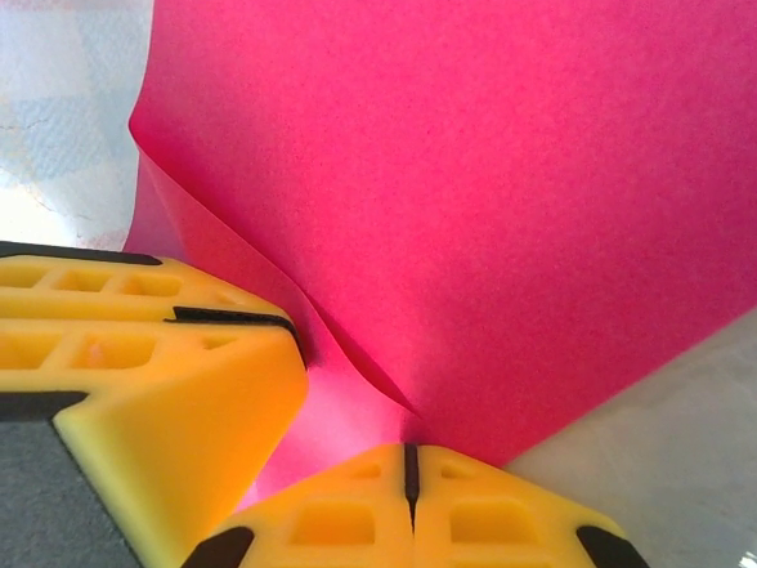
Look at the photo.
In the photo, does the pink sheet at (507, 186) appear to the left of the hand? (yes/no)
no
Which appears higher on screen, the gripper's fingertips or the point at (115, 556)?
the gripper's fingertips
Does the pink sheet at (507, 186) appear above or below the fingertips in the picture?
above
